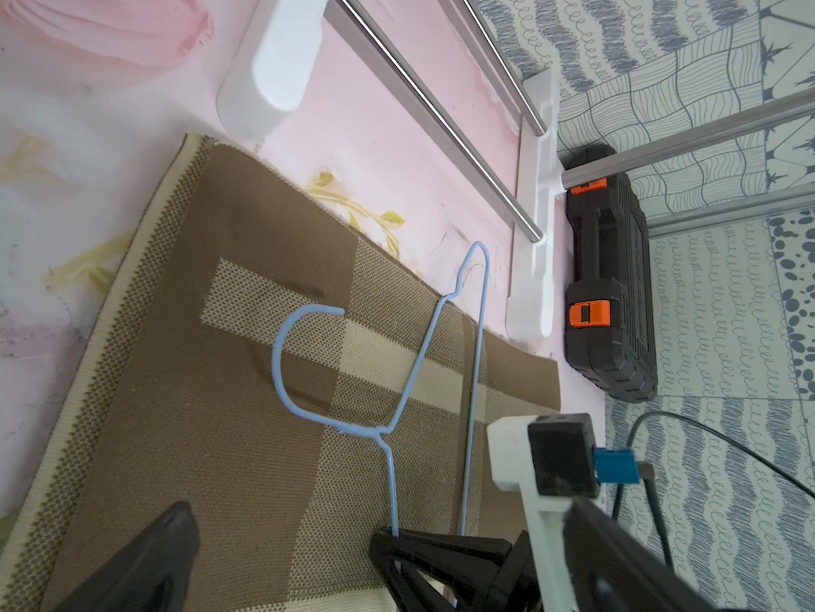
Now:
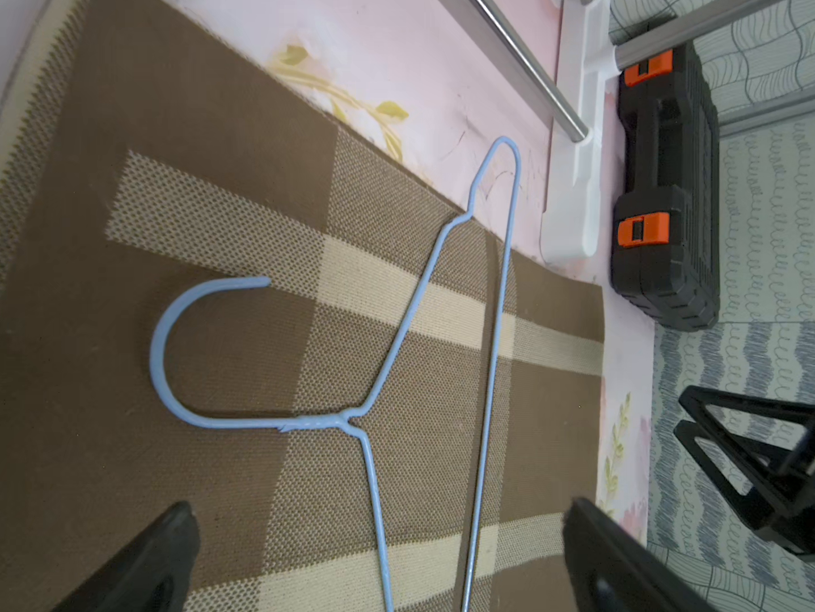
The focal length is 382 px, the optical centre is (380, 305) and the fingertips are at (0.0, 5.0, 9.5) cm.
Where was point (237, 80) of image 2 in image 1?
[293, 207]
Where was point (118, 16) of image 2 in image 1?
[222, 167]
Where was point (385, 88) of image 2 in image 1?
[388, 201]
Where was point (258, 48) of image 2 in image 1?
[301, 177]
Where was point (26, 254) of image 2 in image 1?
[146, 333]
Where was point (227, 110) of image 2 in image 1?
[285, 228]
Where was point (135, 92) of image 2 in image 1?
[228, 218]
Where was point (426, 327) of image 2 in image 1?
[420, 394]
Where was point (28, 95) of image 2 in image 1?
[156, 219]
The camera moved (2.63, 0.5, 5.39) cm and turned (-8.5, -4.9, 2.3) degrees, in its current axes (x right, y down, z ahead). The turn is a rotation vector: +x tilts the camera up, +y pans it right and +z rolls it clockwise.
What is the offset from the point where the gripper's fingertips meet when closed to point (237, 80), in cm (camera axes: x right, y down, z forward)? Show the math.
Match in image 1: (293, 207)
Lens distortion: small
With the camera's turn undone = (293, 207) rotated by (8.5, 4.9, -2.3) degrees = (318, 149)
Shift in x = 318 - 237 = 81 px
Pixels from centre = 318 - 380 = -62 px
Depth = (focal length · move right - pixels from centre · move ahead) / shift = (382 · 2.63 - (-62) · 5.39) / 81 = (1004.66 - (-334.18)) / 81 = 1338.84 / 81 = 16.5 cm
Right of the camera ≈ -6.2 cm
Down from the camera ≈ -9.1 cm
From the fingertips = (right, down, depth) - fingertips = (-6.2, -9.1, 16.5) - (0.0, 5.0, 9.5) = (-6.2, -14.1, 7.0) cm
Between the fingers? no
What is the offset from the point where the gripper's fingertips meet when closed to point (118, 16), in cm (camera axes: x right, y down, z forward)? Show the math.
Match in image 1: (222, 167)
Lens distortion: small
With the camera's turn undone = (222, 167) rotated by (8.5, 4.9, -2.3) degrees = (243, 111)
Shift in x = 243 - 118 = 125 px
Pixels from centre = 243 - 380 = -137 px
Depth = (focal length · move right - pixels from centre · move ahead) / shift = (382 · 2.63 - (-137) · 5.39) / 125 = (1004.66 - (-738.43)) / 125 = 1743.09 / 125 = 13.9 cm
Right of the camera ≈ -9.6 cm
Down from the camera ≈ -9.9 cm
From the fingertips = (right, down, depth) - fingertips = (-9.6, -9.9, 13.9) - (0.0, 5.0, 9.5) = (-9.6, -14.9, 4.4) cm
Between the fingers? no
